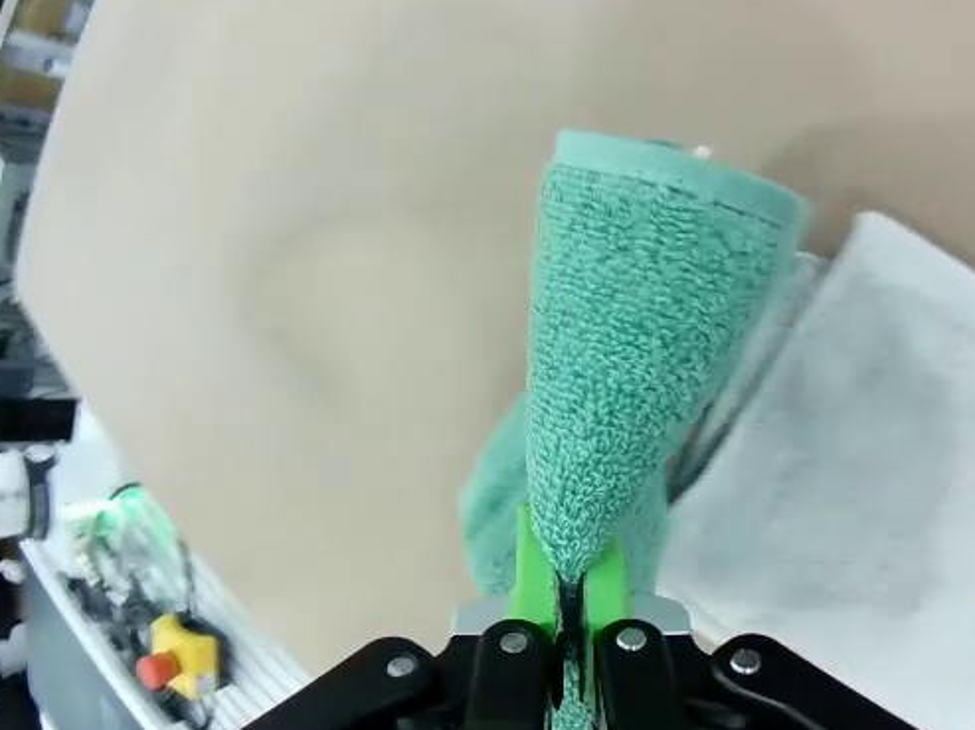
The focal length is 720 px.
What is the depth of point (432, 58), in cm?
40.8
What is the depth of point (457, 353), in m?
0.385
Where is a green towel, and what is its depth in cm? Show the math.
Location: (665, 244)
Opposite edges: (578, 577), (686, 153)
Size in the image = sqrt((686 - 578)^2 + (577 - 153)^2) = 438 px
Actual size ≈ 7.8 cm
Distance = focal length * actual size / size in the image = 720 * 7.8 / 438 = 12.8 cm
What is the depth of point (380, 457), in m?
0.409
